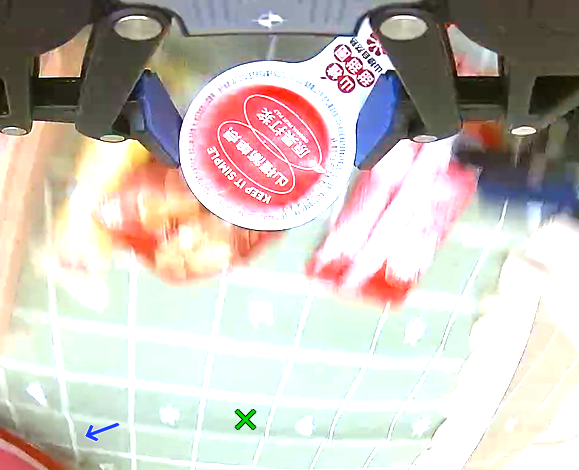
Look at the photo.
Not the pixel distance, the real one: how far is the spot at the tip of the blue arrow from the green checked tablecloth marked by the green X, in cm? 12.7 cm.
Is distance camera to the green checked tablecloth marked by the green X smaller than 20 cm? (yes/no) No.
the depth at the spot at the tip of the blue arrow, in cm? 30.0 cm.
